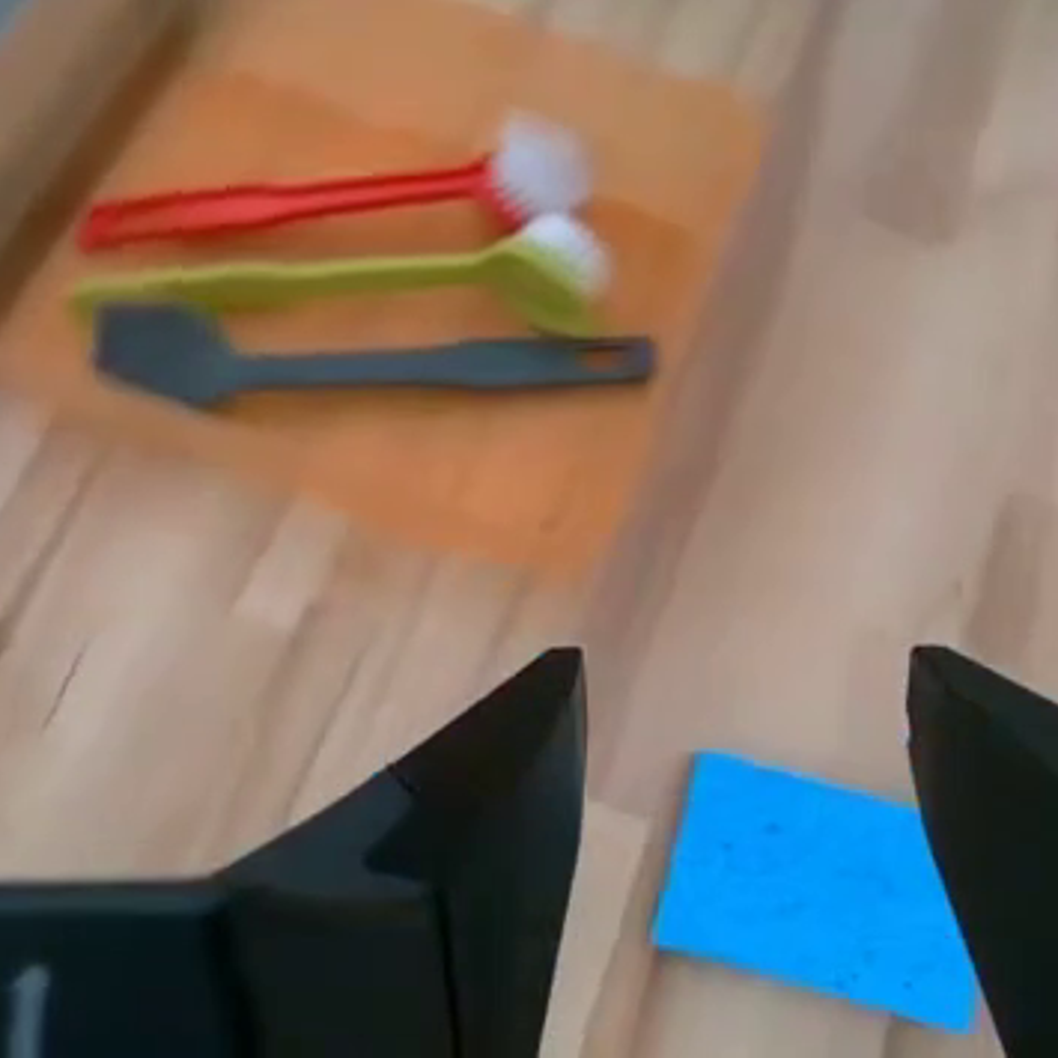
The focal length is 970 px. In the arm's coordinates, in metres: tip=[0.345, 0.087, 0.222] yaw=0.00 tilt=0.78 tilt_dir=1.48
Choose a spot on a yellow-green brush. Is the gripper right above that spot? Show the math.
Yellow-green brush: at (347, 278)
Spot straight below the gripper: (636, 874)
Gap right in the picture ≈ -0.114 m
Gap up in the picture ≈ 0.209 m
Picture right, in the arm's axes = (cos(yaw), sin(yaw)) = (cos(0.00), sin(0.00)) = (1.000, 0.000)
Picture up, in the arm's axes = (-sin(yaw), cos(yaw)) = (0.000, 1.000)
Move = gap right · picture right + gap up · picture up = -0.114 · (1.000, 0.000) + 0.209 · (0.000, 1.000) = (-0.114, 0.209) m
Target = tip + move = (0.345, 0.087) + (-0.114, 0.209) = (0.231, 0.296) m
Distance to move = √((-0.114)² + 0.209²) = 0.238 m
Lined up (within 0.02 m)? 0.238 ≥ 0.02, so no
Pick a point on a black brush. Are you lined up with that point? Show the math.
Black brush: at (377, 362)
Spot straight below the gripper: (636, 874)
Gap right in the picture ≈ -0.100 m
Gap up in the picture ≈ 0.177 m
Picture right, in the arm's axes = (cos(yaw), sin(yaw)) = (cos(0.00), sin(0.00)) = (1.000, 0.000)
Picture up, in the arm's axes = (-sin(yaw), cos(yaw)) = (0.000, 1.000)
Move = gap right · picture right + gap up · picture up = -0.100 · (1.000, 0.000) + 0.177 · (0.000, 1.000) = (-0.100, 0.177) m
Target = tip + move = (0.345, 0.087) + (-0.100, 0.177) = (0.245, 0.264) m
Distance to move = √((-0.100)² + 0.177²) = 0.203 m
Lined up (within 0.02 m)? 0.203 ≥ 0.02, so no
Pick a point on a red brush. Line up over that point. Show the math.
Red brush: at (332, 198)
Spot straight below the gripper: (636, 874)
Gap right in the picture ≈ -0.122 m
Gap up in the picture ≈ 0.241 m
Picture right, in the arm's axes = (cos(yaw), sin(yaw)) = (cos(0.00), sin(0.00)) = (1.000, 0.000)
Picture up, in the arm's axes = (-sin(yaw), cos(yaw)) = (0.000, 1.000)
Move = gap right · picture right + gap up · picture up = -0.122 · (1.000, 0.000) + 0.241 · (0.000, 1.000) = (-0.122, 0.241) m
Target = tip + move = (0.345, 0.087) + (-0.122, 0.241) = (0.223, 0.328) m
Distance to move = √((-0.122)² + 0.241²) = 0.270 m
Lined up before the move (within 0.02 m)? 0.270 ≥ 0.02, so no
